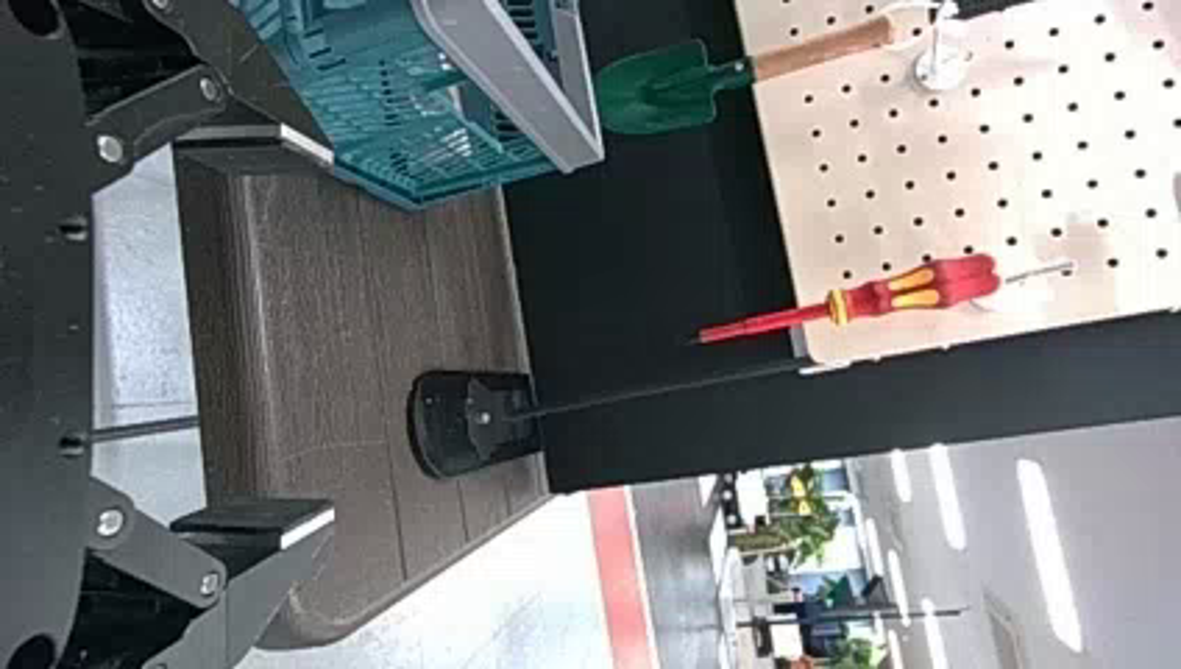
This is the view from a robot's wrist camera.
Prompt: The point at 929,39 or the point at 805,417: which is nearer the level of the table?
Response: point at 805,417

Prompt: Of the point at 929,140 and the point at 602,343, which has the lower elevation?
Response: point at 602,343

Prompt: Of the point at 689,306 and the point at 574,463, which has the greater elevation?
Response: point at 689,306

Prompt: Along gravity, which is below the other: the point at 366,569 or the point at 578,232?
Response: point at 366,569

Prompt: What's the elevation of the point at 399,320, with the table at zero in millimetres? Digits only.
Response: 0

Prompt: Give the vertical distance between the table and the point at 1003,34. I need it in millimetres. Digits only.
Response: 444

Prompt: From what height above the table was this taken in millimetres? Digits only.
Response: 244

